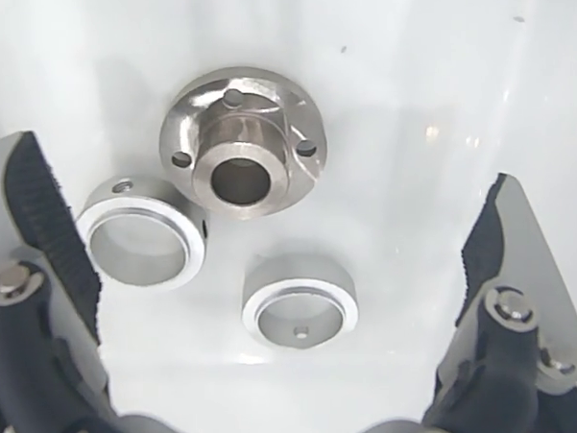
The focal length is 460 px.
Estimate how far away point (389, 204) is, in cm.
17.7
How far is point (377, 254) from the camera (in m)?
0.191
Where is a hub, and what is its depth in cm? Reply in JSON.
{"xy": [243, 146], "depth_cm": 13.3}
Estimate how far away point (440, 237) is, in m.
0.186
